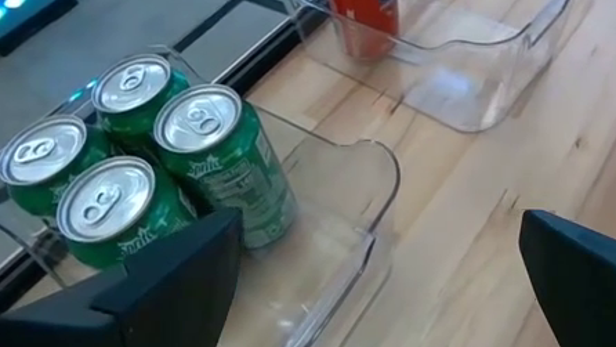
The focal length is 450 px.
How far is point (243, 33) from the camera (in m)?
2.00
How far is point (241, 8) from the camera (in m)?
2.13
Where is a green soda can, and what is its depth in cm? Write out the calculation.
Pixel: (58, 147)
Endpoints: (14, 199), (84, 122)
Span in pixels = √((84 − 14)² + (199 − 122)²) = 104 px
True span ≈ 5.9 cm
Depth = focal length × true span ÷ span in pixels = 450 × 5.9 ÷ 104 = 25.5 cm
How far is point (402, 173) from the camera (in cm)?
37.6
